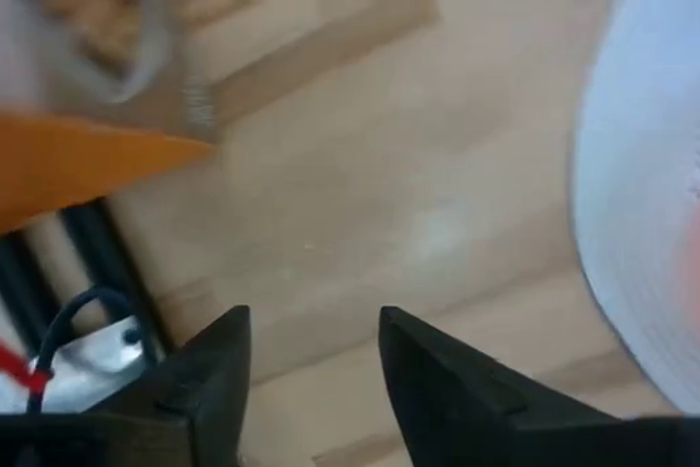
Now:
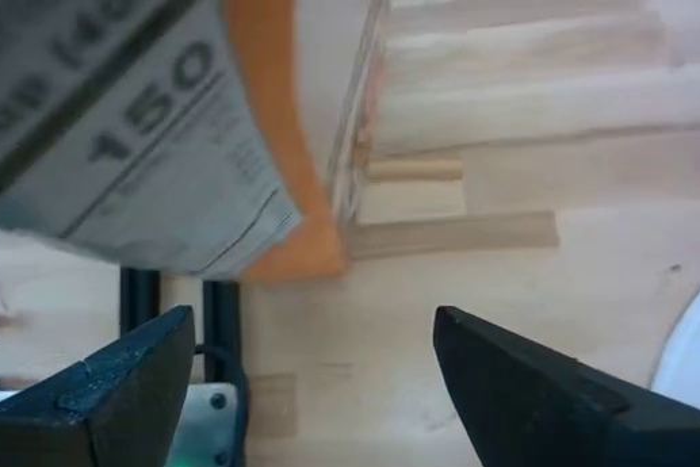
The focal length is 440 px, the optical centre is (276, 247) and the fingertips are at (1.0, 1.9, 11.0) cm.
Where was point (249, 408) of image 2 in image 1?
[173, 326]
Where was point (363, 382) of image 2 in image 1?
[275, 259]
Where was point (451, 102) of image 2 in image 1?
out of view
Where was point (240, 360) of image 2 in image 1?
[142, 287]
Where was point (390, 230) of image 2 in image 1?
[249, 74]
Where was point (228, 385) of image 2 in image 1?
[131, 317]
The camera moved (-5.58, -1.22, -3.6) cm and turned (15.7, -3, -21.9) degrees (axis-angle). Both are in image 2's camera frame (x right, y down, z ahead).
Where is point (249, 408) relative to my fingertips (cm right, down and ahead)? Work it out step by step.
Match in image 1: (173, 326)
Lens distortion: small
Corrected for the turn = (173, 326) rotated by (-15.7, 3, 21.9) degrees = (142, 410)
Parallax in x = 142 − 249 = -107 px
Pixels from centre = 142 − 276 = -134 px
Depth = (focal length × move right − pixels from centre × move ahead) ÷ parallax = (440 × (-5.58) − (-134) × (-3.6)) ÷ (-107) = (-2455.2 − 482.4) ÷ (-107) = -2937.6 ÷ (-107) = 27.5 cm
Right of the camera = (x − centre x) × depth ÷ focal length = (249 − 276) × 27.5 ÷ 440 = -1.7 cm
Down from the camera = (y − centre y) × depth ÷ focal length = (408 − 247) × 27.5 ÷ 440 = 10.1 cm
Offset = (right, down, depth) − fingertips = (-1.7, 10.1, 27.5) − (1.0, 1.9, 11.0) = (-2.7, 8.2, 16.5) cm
Between the fingers? no
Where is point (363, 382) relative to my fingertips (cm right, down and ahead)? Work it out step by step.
Match in image 1: (275, 259)
Lens distortion: small
Corrected for the turn = (275, 259) rotated by (-15.7, 3, 21.9) degrees = (270, 384)
Parallax in x = 270 − 363 = -93 px
Pixels from centre = 270 − 276 = -6 px
Depth = (focal length × move right − pixels from centre × move ahead) ÷ parallax = (440 × (-5.58) − (-6) × (-3.6)) ÷ (-93) = (-2455.2 − 21.6) ÷ (-93) = -2476.8 ÷ (-93) = 26.6 cm
Right of the camera = (x − centre x) × depth ÷ focal length = (363 − 276) × 26.6 ÷ 440 = 5.3 cm
Down from the camera = (y − centre y) × depth ÷ focal length = (382 − 247) × 26.6 ÷ 440 = 8.2 cm
Offset = (right, down, depth) − fingertips = (5.3, 8.2, 26.6) − (1.0, 1.9, 11.0) = (4.3, 6.3, 15.6) cm
Between the fingers? no
